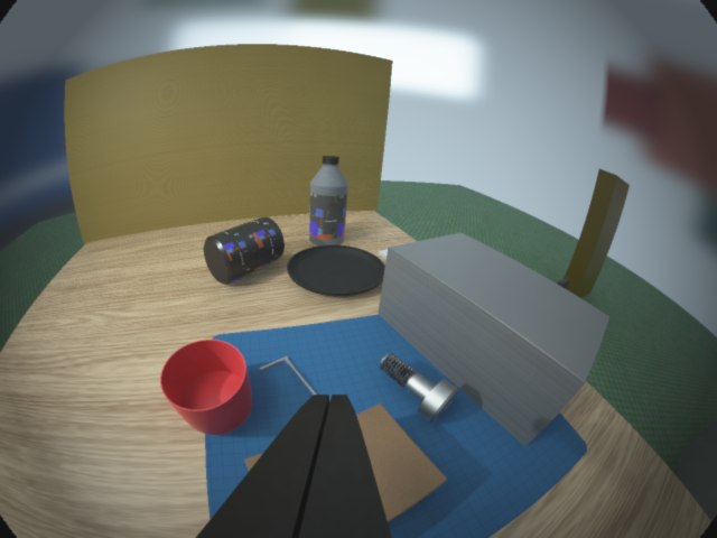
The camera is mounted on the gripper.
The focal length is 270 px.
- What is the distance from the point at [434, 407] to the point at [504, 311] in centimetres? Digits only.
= 9.8
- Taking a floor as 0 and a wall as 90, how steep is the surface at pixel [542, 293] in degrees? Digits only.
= 0
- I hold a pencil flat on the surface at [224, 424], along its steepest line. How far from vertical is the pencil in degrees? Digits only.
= 5
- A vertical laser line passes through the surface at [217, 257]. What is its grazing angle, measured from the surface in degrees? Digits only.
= 1
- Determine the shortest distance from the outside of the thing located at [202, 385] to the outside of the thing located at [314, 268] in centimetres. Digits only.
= 15.1
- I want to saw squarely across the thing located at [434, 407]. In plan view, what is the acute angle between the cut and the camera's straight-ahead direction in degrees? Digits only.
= 49
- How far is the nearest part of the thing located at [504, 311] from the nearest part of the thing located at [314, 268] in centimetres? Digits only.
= 3.6
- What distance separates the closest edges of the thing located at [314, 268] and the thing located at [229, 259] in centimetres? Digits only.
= 1.4
